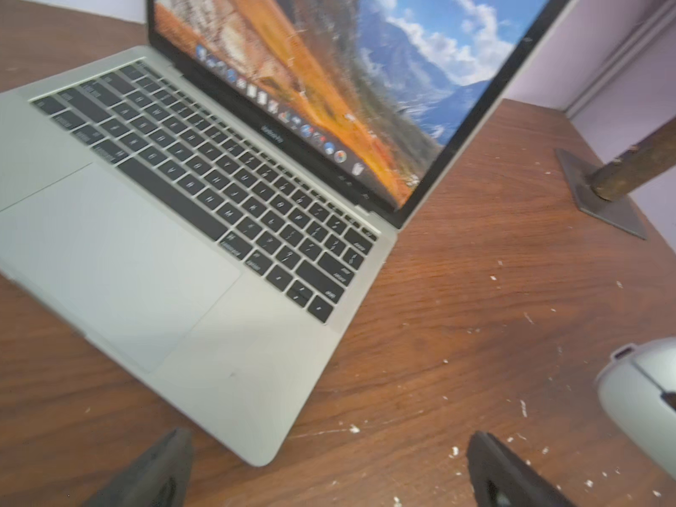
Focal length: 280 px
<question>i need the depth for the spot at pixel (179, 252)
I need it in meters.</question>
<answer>Somewhere near 0.216 meters.</answer>
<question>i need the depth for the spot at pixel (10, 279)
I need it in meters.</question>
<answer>Somewhere near 0.171 meters.</answer>
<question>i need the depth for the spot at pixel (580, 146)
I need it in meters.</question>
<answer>Somewhere near 0.665 meters.</answer>
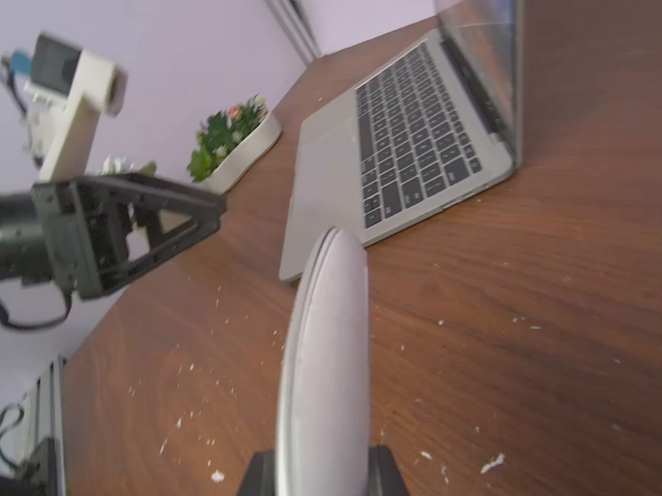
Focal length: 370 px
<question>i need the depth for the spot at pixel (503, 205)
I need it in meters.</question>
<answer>Somewhere near 0.252 meters.</answer>
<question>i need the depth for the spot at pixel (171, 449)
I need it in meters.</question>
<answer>Somewhere near 0.297 meters.</answer>
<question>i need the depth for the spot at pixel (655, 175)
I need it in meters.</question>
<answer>Somewhere near 0.207 meters.</answer>
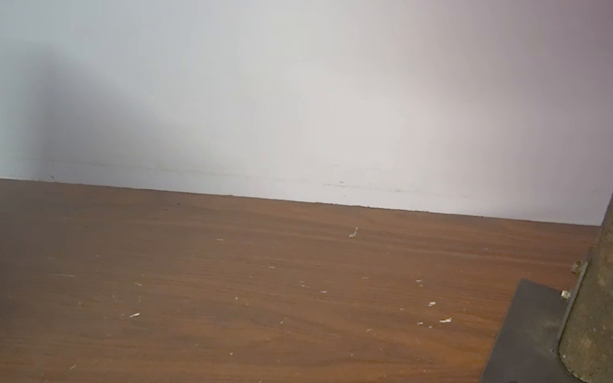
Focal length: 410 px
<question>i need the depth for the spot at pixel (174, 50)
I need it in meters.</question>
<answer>Somewhere near 0.488 meters.</answer>
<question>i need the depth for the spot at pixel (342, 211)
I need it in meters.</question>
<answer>Somewhere near 0.488 meters.</answer>
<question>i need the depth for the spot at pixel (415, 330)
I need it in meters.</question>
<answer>Somewhere near 0.298 meters.</answer>
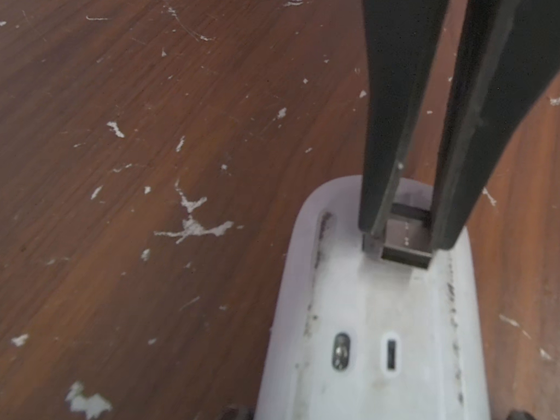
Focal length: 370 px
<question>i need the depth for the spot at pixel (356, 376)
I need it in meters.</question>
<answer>Somewhere near 0.088 meters.</answer>
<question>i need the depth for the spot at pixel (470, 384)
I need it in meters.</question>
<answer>Somewhere near 0.083 meters.</answer>
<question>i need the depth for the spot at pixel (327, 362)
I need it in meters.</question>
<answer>Somewhere near 0.092 meters.</answer>
